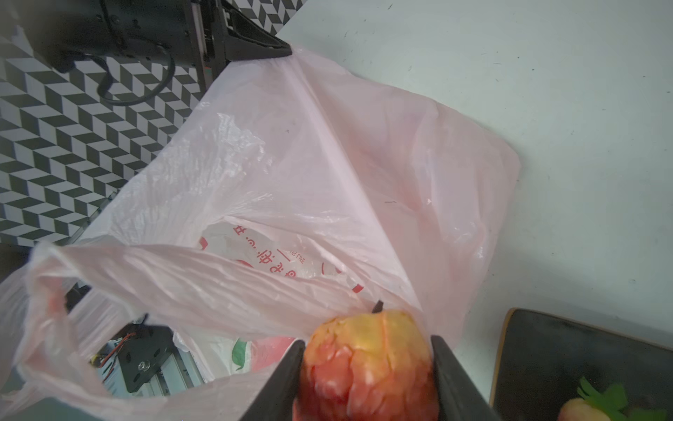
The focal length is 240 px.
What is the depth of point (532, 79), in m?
0.28
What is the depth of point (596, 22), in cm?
28.2
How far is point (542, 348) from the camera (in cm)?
18.1
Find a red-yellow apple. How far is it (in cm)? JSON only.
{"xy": [368, 375], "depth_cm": 7.0}
